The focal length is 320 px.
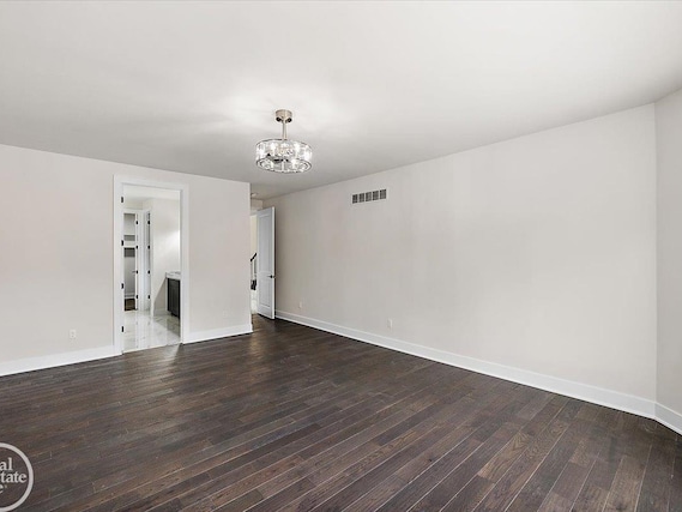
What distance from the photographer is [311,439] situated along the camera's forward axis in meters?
2.45

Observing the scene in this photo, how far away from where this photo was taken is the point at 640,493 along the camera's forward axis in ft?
6.10

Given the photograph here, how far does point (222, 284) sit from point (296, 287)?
61.4 inches

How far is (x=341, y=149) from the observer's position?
391 cm

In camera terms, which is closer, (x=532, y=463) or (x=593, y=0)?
(x=593, y=0)

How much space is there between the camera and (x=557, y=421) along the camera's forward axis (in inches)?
105

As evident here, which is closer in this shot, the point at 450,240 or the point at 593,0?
the point at 593,0

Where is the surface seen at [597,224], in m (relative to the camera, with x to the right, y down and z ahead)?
(2.38, -0.29, 2.94)

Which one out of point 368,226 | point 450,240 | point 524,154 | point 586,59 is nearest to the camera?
point 586,59

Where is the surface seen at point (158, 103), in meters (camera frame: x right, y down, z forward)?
(-1.52, -1.28, 2.75)

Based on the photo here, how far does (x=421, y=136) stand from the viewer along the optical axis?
3.48m

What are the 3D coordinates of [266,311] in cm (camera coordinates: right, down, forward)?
(-164, 123, 722)

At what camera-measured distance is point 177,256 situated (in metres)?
8.04

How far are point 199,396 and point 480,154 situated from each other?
4.04 meters

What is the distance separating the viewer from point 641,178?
8.92 ft

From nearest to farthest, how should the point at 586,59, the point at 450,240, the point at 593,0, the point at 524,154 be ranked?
the point at 593,0, the point at 586,59, the point at 524,154, the point at 450,240

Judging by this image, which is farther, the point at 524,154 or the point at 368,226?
the point at 368,226

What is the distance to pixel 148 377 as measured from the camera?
374 centimetres

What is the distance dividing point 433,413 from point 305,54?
2.96 meters

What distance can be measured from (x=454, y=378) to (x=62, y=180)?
17.8ft

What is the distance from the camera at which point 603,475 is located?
6.61ft

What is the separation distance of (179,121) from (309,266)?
3.65 m

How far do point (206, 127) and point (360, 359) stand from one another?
10.8 ft
